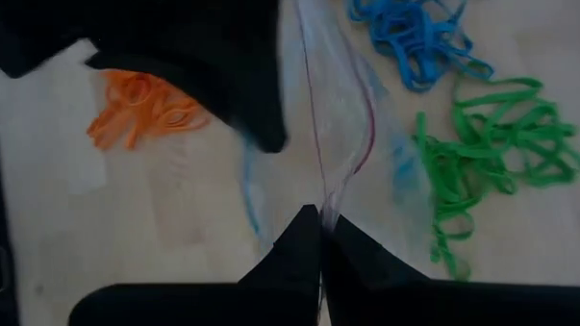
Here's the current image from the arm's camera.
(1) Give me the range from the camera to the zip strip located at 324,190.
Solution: About 27.1 centimetres.
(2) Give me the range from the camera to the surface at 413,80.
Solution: About 26.8 centimetres.
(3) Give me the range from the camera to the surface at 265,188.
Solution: About 27.8 centimetres.
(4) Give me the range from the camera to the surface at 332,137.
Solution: About 27.2 centimetres.
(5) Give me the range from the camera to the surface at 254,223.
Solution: About 27.7 centimetres.
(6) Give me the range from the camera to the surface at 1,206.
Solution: About 31.3 centimetres.
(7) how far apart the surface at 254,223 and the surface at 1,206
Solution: Around 26.7 centimetres.
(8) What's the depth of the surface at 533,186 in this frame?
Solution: Around 24.8 centimetres.
